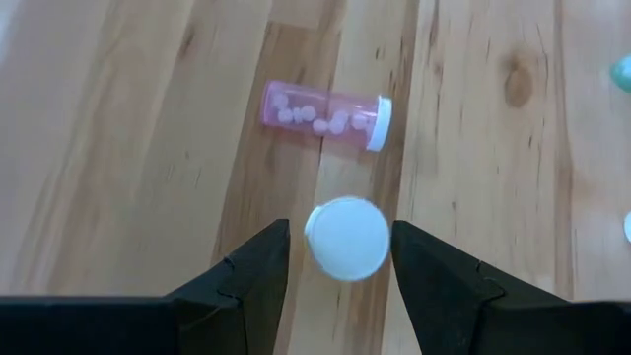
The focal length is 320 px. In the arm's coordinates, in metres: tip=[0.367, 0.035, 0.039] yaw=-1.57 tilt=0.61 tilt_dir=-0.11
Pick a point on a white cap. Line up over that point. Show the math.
White cap: pixel (347, 231)
Spot straight below the gripper: (347, 236)
Offset right in the picture ≈ -0.001 m
Offset up in the picture ≈ 0.000 m
Picture right, in the arm's axes = (cos(yaw), sin(yaw)) = (cos(-1.57), sin(-1.57)) = (0.001, -1.000)
Picture up, in the arm's axes = (-sin(yaw), cos(yaw)) = (1.000, 0.001)
Move = offset right × picture right + offset up × picture up = -0.001 × (0.001, -1.000) + 0.000 × (1.000, 0.001) = (0.000, 0.001) m
New position = tip + move = (0.367, 0.035) + (0.000, 0.001) = (0.367, 0.036) m
Length of the move = √(0.000² + 0.001²) = 0.001 m
Already lined up (within 0.02 m)? 0.001 < 0.02, so yes
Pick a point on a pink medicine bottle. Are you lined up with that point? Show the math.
Pink medicine bottle: pixel (312, 111)
Spot straight below the gripper: (347, 236)
Offset right in the picture ≈ -0.010 m
Offset up in the picture ≈ 0.068 m
Picture right, in the arm's axes = (cos(yaw), sin(yaw)) = (cos(-1.57), sin(-1.57)) = (0.001, -1.000)
Picture up, in the arm's axes = (-sin(yaw), cos(yaw)) = (1.000, 0.001)
Move = offset right × picture right + offset up × picture up = -0.010 × (0.001, -1.000) + 0.068 × (1.000, 0.001) = (0.068, 0.010) m
New position = tip + move = (0.367, 0.035) + (0.068, 0.010) = (0.435, 0.045) m
Length of the move = √(0.068² + 0.010²) = 0.069 m
Lined up (within 0.02 m)? 0.069 ≥ 0.02, so no
